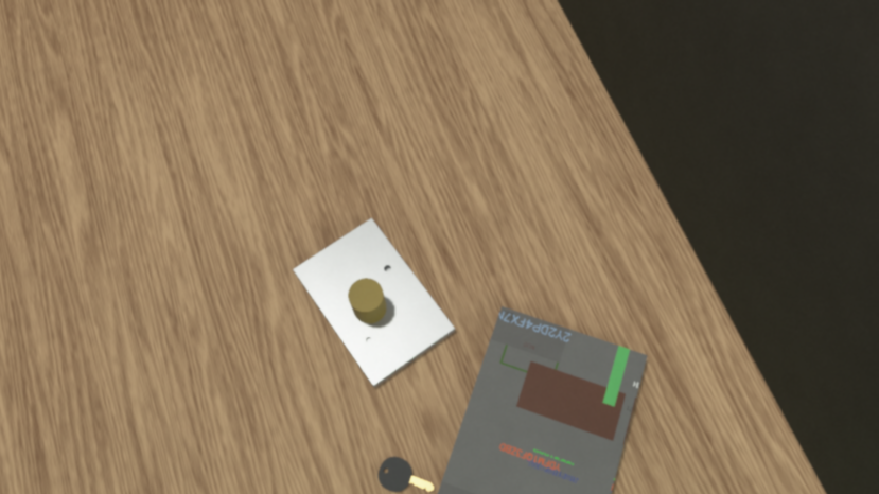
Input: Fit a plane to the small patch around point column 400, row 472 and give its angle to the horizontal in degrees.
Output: around 0°
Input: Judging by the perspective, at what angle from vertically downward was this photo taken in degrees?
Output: around 22°
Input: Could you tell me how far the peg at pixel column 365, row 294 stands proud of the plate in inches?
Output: around 1.4 inches
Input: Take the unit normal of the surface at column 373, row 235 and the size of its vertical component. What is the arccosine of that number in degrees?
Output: around 0°
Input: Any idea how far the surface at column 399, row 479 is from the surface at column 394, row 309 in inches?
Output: around 5.5 inches
